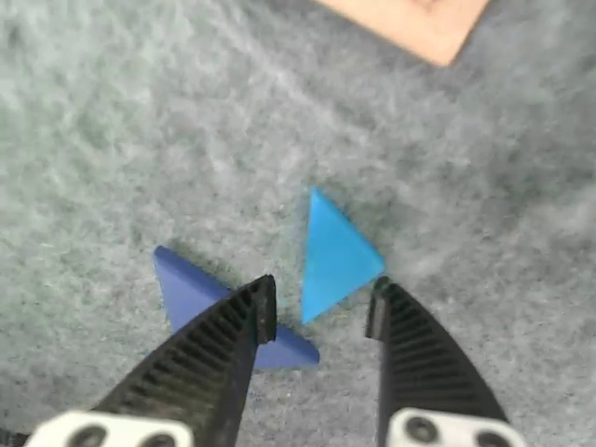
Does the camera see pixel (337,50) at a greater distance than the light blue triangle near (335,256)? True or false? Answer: false
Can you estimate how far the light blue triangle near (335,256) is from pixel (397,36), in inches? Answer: 2.5 inches
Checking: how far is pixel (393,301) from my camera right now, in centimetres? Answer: 11.3 centimetres
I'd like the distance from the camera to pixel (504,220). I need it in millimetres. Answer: 129 millimetres
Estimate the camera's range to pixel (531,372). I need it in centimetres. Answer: 15.3 centimetres
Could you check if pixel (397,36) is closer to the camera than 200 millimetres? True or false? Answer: true
